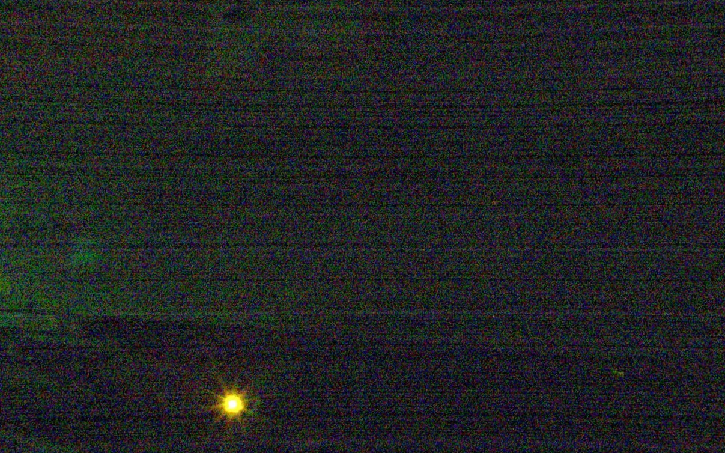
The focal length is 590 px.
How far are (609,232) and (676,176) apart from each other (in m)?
0.23

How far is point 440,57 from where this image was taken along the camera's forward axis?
201 centimetres

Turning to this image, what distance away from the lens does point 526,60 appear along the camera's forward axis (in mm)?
1797

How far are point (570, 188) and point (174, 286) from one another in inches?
71.9

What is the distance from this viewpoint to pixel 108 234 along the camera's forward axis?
9.98 feet

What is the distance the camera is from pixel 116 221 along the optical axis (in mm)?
3020

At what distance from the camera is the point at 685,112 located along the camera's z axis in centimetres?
153

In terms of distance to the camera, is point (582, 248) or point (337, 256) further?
point (337, 256)

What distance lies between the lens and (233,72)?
2579 mm

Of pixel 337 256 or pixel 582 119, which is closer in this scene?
pixel 582 119

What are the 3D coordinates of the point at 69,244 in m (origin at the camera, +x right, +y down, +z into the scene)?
(-1.54, 0.09, 3.24)

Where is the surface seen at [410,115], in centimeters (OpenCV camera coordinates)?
(16, -35, 195)

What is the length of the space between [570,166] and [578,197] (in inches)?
3.6

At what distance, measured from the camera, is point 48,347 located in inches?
149

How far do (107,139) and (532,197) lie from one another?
7.30 ft

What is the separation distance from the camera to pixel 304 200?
7.00 feet

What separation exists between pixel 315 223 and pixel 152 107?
1.12 meters

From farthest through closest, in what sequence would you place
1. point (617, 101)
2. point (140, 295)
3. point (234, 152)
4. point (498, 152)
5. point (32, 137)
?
point (32, 137) > point (140, 295) > point (234, 152) > point (498, 152) > point (617, 101)

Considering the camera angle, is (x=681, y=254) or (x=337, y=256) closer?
(x=681, y=254)

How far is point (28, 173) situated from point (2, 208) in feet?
1.09

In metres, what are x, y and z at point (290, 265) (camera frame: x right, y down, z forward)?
(-0.28, 0.15, 2.34)

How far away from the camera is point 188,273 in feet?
8.78

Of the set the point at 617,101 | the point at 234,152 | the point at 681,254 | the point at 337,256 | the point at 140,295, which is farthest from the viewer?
the point at 140,295
